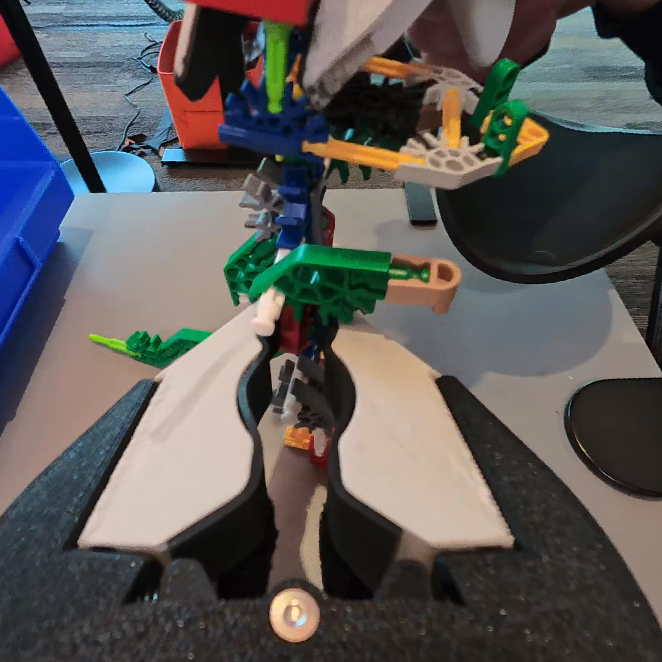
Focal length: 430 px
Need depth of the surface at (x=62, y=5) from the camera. 226.0 cm
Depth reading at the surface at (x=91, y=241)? 28.5 cm
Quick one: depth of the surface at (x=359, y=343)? 10.8 cm
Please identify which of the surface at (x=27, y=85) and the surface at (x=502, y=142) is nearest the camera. the surface at (x=502, y=142)
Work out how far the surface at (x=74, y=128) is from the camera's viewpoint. 114.7 cm
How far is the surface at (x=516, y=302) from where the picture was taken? 27.2 cm
